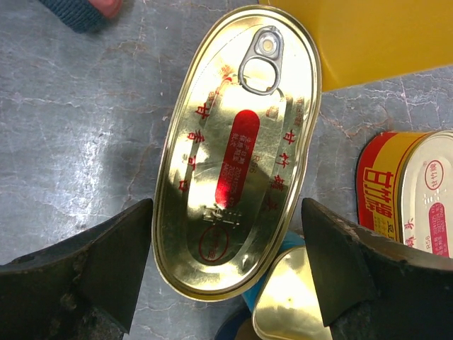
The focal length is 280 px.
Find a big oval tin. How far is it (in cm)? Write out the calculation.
Pixel: (231, 171)
Edge pixels: (167, 136), (304, 171)
Size in the image = sqrt((304 - 167)^2 + (171 - 136)^2) = 141 px
Actual size ≈ 7.2 cm
Depth = focal length * actual size / size in the image = 280 * 7.2 / 141 = 14.3 cm
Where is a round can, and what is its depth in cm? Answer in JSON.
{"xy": [405, 185], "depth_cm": 16.7}
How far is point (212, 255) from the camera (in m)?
0.142
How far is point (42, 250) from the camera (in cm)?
8.5
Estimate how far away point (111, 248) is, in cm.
9.7
